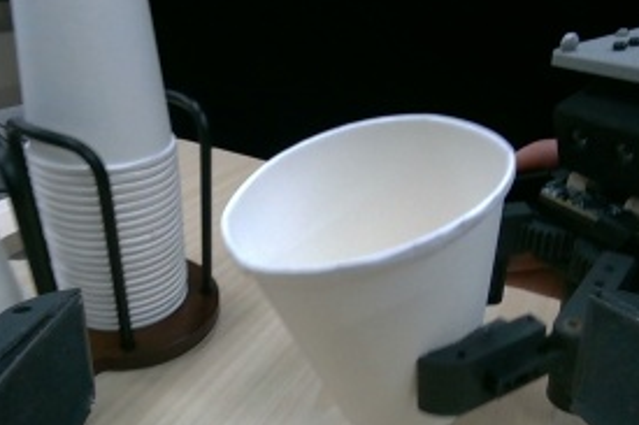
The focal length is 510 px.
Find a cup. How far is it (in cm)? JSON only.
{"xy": [382, 268], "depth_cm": 12.4}
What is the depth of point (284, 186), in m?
0.173
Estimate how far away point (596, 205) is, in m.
0.189
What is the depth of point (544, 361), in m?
0.152
